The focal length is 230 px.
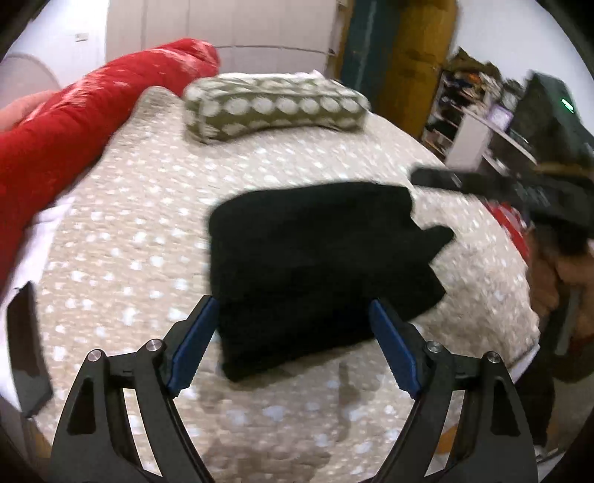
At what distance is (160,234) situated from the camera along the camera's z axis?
21.9cm

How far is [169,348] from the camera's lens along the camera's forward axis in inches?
2.79

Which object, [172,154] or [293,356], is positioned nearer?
[293,356]

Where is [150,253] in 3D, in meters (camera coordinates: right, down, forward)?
(-0.148, 0.010, 0.202)

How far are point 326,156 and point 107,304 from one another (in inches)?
15.23

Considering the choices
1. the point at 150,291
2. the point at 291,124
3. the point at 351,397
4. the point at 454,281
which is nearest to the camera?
the point at 351,397

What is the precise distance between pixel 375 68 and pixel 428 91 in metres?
1.044

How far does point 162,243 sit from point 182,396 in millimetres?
153

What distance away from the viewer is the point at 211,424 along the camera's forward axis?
113 mm

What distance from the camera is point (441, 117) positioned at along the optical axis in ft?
5.451

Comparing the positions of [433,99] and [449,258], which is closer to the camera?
[449,258]

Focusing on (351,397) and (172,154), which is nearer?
(351,397)

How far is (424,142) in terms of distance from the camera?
2.017 meters

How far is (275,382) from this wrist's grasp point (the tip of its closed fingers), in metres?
0.067

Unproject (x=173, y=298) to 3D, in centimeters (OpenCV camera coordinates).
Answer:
(-10.4, 4.8, 17.5)

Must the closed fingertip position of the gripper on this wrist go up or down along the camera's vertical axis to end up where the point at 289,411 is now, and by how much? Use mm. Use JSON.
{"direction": "down", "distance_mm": 83}

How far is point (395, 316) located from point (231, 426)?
0.425ft

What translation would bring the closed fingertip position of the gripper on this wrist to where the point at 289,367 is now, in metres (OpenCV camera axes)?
(-0.003, 0.057, 0.021)

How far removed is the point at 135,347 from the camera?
138 millimetres

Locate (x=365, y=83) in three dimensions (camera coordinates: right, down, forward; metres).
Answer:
(1.027, -2.294, 2.591)

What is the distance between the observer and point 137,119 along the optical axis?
1.278 ft

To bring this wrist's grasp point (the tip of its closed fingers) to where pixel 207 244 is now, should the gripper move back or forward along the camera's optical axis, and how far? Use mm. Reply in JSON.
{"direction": "forward", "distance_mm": 89}

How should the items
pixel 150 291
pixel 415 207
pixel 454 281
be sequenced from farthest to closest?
pixel 415 207
pixel 454 281
pixel 150 291

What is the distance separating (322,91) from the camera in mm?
421

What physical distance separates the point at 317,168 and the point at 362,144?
17.5 cm

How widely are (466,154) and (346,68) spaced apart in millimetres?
2087

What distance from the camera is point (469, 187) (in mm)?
112
